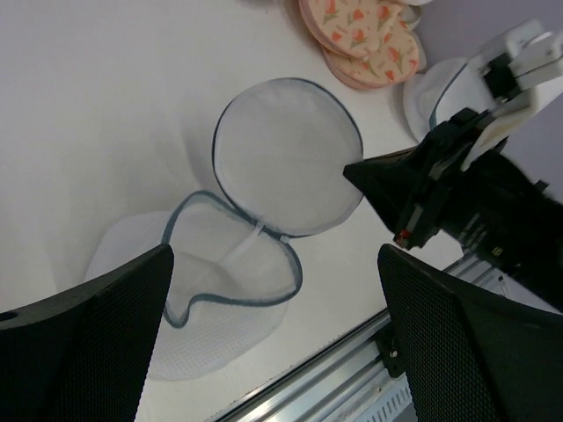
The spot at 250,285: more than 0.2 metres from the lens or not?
yes
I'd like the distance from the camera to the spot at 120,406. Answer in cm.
10.1 centimetres
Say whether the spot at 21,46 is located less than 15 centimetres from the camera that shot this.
no
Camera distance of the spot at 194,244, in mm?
350 millimetres
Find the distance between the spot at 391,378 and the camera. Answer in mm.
499 millimetres
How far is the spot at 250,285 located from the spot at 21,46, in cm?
32.5 centimetres
